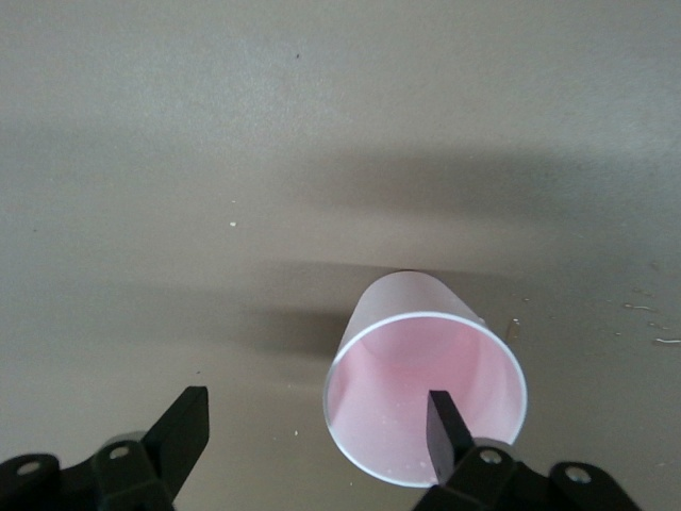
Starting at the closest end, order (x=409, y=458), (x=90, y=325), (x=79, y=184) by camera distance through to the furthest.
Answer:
(x=409, y=458), (x=79, y=184), (x=90, y=325)

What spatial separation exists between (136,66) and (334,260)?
5.56 inches

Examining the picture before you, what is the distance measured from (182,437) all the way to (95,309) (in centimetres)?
15.6

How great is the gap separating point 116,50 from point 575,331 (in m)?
0.286

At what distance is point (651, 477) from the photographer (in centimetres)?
25.6

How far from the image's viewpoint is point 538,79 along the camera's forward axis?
197 mm

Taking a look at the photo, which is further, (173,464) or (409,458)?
(409,458)

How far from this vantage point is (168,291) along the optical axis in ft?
0.788

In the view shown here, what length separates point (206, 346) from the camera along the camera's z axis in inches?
9.80

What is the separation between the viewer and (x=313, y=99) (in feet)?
0.674

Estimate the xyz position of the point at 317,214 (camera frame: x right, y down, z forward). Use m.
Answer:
(-0.014, -0.024, 0.222)

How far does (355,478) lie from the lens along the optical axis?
271mm

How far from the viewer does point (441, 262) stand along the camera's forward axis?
8.86 inches

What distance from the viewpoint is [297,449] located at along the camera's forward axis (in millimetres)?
267

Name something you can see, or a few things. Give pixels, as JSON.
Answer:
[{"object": "pink cup", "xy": [410, 319]}]

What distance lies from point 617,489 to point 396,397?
123mm

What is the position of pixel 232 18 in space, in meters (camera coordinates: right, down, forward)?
(-0.054, -0.116, 0.197)

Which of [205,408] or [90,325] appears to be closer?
[205,408]
